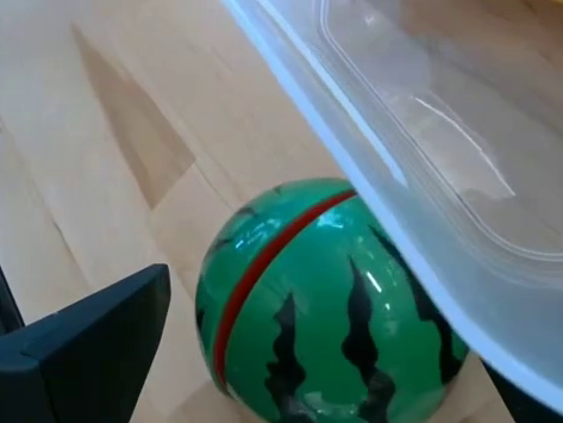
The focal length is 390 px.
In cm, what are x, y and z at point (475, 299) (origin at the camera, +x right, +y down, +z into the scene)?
(4.9, 2.2, 9.8)

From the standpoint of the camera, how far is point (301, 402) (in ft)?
0.280

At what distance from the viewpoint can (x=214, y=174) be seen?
14.5 centimetres

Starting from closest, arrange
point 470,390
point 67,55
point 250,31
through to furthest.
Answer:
1. point 470,390
2. point 250,31
3. point 67,55

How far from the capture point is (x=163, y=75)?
0.524 ft

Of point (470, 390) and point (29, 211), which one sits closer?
point (470, 390)

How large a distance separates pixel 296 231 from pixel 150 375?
0.348ft

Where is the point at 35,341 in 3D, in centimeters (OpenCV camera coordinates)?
(-4.1, 2.1, 6.2)

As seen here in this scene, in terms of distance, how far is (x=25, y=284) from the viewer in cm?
19.8

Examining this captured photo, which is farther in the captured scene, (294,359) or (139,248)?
(139,248)

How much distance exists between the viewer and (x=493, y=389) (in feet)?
0.339

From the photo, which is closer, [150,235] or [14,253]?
[150,235]

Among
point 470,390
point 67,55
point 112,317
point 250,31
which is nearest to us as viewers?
point 112,317

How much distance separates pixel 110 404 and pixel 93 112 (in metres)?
0.147

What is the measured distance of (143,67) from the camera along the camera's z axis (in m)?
0.166

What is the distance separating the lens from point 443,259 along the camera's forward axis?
10.5 centimetres

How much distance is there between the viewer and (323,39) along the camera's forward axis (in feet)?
0.425

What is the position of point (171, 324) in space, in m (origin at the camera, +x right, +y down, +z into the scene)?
(-0.043, 0.044, 0.150)

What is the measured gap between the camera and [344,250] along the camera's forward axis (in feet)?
0.276

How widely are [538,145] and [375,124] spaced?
44 millimetres

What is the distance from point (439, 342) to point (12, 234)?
21.9cm

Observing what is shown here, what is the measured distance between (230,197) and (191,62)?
5.8 centimetres

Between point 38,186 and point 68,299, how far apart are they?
0.063 meters
